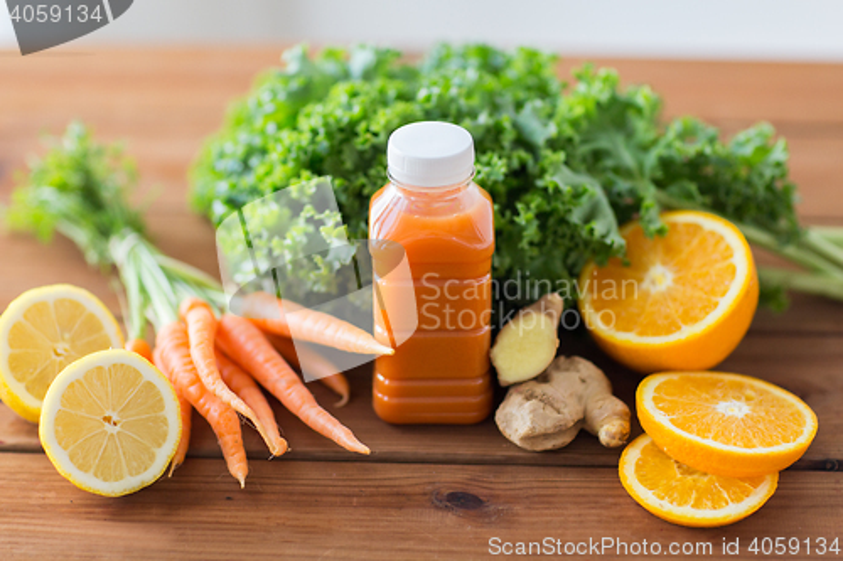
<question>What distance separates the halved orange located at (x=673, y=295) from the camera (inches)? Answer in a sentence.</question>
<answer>The depth of the halved orange located at (x=673, y=295) is 23.4 in.</answer>
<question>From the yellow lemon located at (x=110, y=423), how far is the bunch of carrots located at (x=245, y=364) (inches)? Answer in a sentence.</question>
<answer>The straight-line distance between the yellow lemon located at (x=110, y=423) and the bunch of carrots located at (x=245, y=364) is 3.5 in.</answer>
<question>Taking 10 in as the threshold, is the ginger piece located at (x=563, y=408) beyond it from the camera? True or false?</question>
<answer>True.</answer>
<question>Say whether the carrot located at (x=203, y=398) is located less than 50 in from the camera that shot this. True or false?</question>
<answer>True.</answer>
